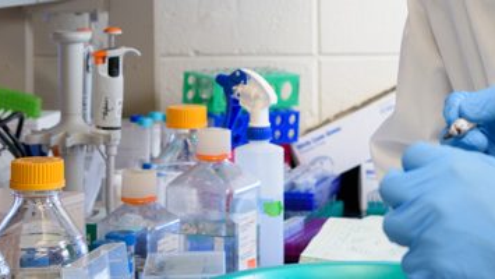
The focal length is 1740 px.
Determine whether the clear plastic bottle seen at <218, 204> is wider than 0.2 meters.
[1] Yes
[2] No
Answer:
[2]
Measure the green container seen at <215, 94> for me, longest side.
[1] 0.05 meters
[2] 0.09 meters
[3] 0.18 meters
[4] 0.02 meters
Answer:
[3]
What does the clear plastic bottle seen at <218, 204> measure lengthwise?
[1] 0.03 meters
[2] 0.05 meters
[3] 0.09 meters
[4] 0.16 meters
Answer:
[4]
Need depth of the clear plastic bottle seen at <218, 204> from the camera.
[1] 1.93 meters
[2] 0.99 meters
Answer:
[1]
